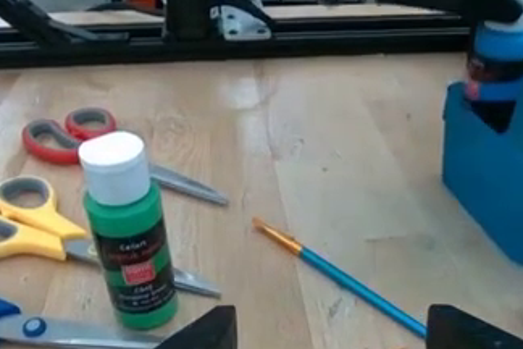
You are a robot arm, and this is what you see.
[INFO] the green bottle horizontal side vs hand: left
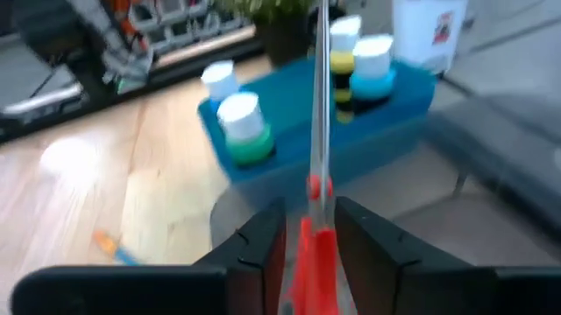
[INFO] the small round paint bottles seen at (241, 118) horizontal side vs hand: left
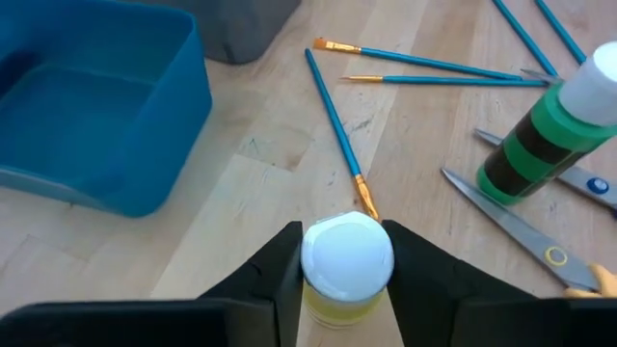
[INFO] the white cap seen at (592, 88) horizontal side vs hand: right
